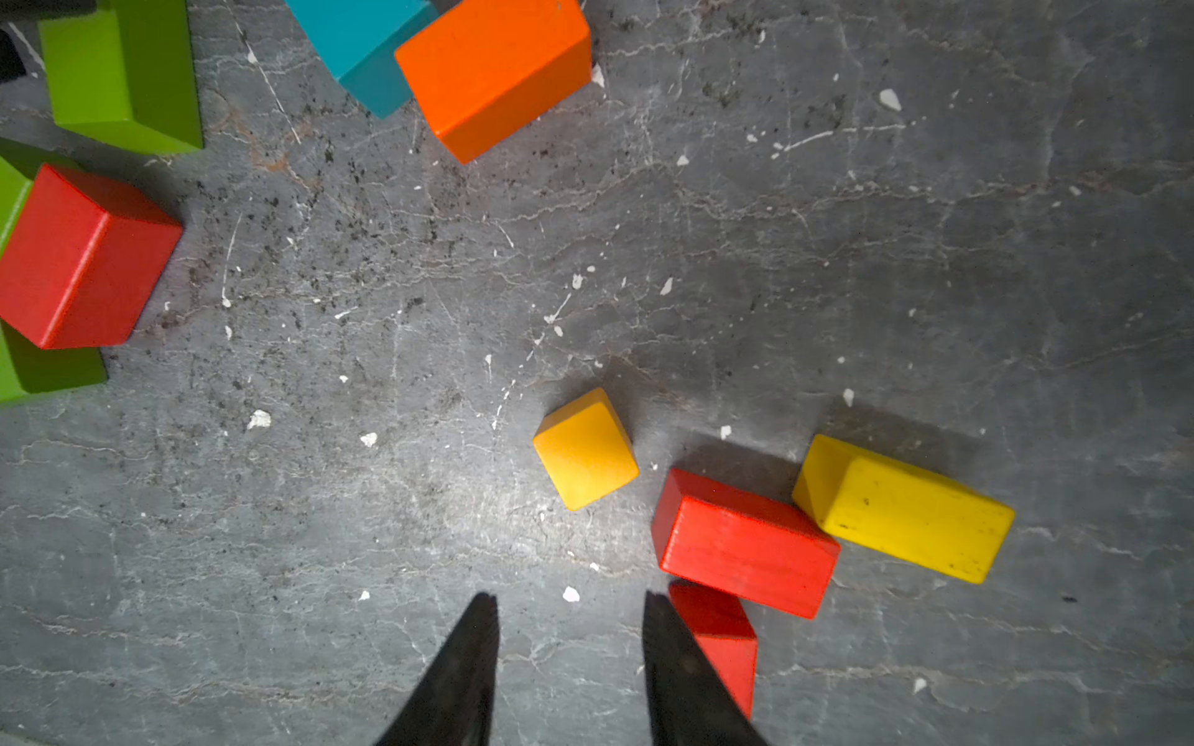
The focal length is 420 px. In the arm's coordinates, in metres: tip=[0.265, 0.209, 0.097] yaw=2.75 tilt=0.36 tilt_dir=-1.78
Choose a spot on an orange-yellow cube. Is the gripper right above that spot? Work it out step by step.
Orange-yellow cube: pixel (582, 444)
Where the gripper would land: (593, 504)
Error right in the picture ≈ -0.003 m
Error up in the picture ≈ 0.021 m
Picture right, in the arm's axes = (cos(yaw), sin(yaw)) = (cos(2.75), sin(2.75)) = (-0.924, 0.382)
Picture up, in the arm's axes = (-sin(yaw), cos(yaw)) = (-0.382, -0.924)
Move = error right · picture right + error up · picture up = -0.003 · (-0.924, 0.382) + 0.021 · (-0.382, -0.924) = (-0.005, -0.021) m
Goal = tip + move = (0.265, 0.209) + (-0.005, -0.021) = (0.260, 0.188) m
Length of the move = √((-0.005)² + (-0.021)²) = 0.022 m
Lined up (within 0.02 m)? 0.022 ≥ 0.02, so no
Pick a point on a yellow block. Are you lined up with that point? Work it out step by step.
Yellow block: pixel (889, 506)
Where the gripper would land: (593, 504)
Error right in the picture ≈ 0.105 m
Error up in the picture ≈ 0.002 m
Picture right, in the arm's axes = (cos(yaw), sin(yaw)) = (cos(2.75), sin(2.75)) = (-0.924, 0.382)
Picture up, in the arm's axes = (-sin(yaw), cos(yaw)) = (-0.382, -0.924)
Move = error right · picture right + error up · picture up = 0.105 · (-0.924, 0.382) + 0.002 · (-0.382, -0.924) = (-0.098, 0.038) m
Goal = tip + move = (0.265, 0.209) + (-0.098, 0.038) = (0.167, 0.247) m
Length of the move = √((-0.098)² + 0.038²) = 0.105 m
Lined up (within 0.02 m)? 0.105 ≥ 0.02, so no
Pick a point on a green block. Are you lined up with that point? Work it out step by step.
Green block: pixel (118, 53)
Where the gripper would land: (593, 504)
Error right in the picture ≈ -0.162 m
Error up in the picture ≈ 0.145 m
Picture right, in the arm's axes = (cos(yaw), sin(yaw)) = (cos(2.75), sin(2.75)) = (-0.924, 0.382)
Picture up, in the arm's axes = (-sin(yaw), cos(yaw)) = (-0.382, -0.924)
Move = error right · picture right + error up · picture up = -0.162 · (-0.924, 0.382) + 0.145 · (-0.382, -0.924) = (0.094, -0.196) m
Goal = tip + move = (0.265, 0.209) + (0.094, -0.196) = (0.359, 0.013) m
Length of the move = √(0.094² + (-0.196)²) = 0.217 m
Lined up (within 0.02 m)? 0.217 ≥ 0.02, so no
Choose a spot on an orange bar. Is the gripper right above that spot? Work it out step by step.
Orange bar: pixel (499, 60)
Where the gripper would land: (593, 504)
Error right in the picture ≈ -0.030 m
Error up in the picture ≈ 0.139 m
Picture right, in the arm's axes = (cos(yaw), sin(yaw)) = (cos(2.75), sin(2.75)) = (-0.924, 0.382)
Picture up, in the arm's axes = (-sin(yaw), cos(yaw)) = (-0.382, -0.924)
Move = error right · picture right + error up · picture up = -0.030 · (-0.924, 0.382) + 0.139 · (-0.382, -0.924) = (-0.025, -0.140) m
Goal = tip + move = (0.265, 0.209) + (-0.025, -0.140) = (0.240, 0.069) m
Length of the move = √((-0.025)² + (-0.140)²) = 0.142 m
Lined up (within 0.02 m)? 0.142 ≥ 0.02, so no
